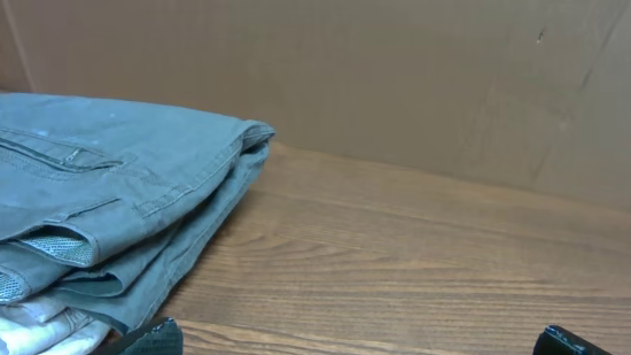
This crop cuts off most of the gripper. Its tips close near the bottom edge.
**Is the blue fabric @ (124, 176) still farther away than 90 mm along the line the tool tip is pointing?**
Yep.

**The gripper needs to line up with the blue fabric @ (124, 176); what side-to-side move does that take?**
17.8 cm left or so.

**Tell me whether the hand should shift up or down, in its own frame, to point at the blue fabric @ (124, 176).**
Go down.

